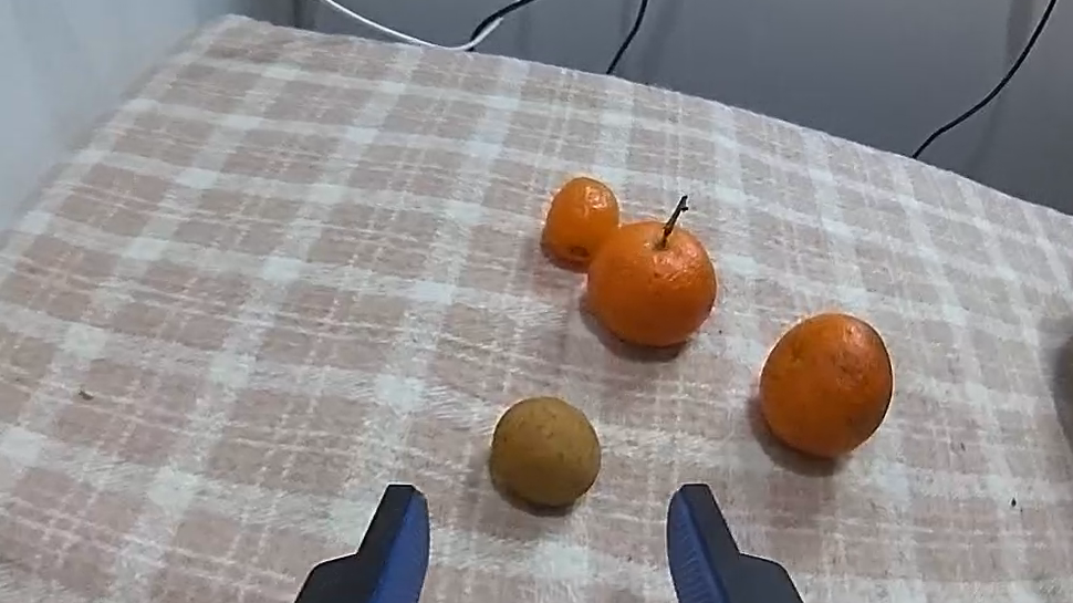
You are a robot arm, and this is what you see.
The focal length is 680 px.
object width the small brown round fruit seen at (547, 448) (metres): 0.026
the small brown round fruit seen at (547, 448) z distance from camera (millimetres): 153
